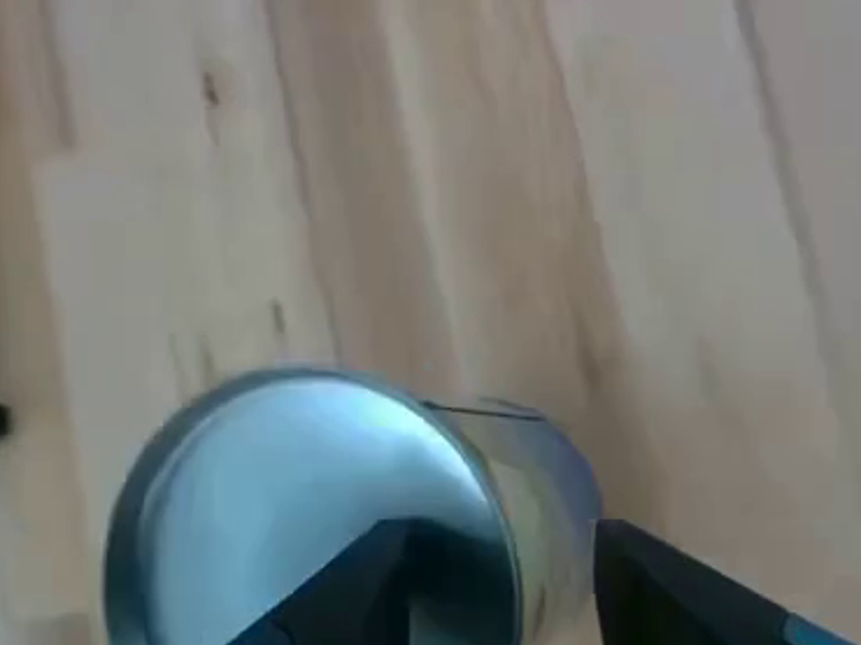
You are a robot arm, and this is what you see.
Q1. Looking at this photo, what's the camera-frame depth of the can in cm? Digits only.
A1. 11.6

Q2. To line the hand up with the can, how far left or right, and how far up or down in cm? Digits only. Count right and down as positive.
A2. -2.9, -1.2

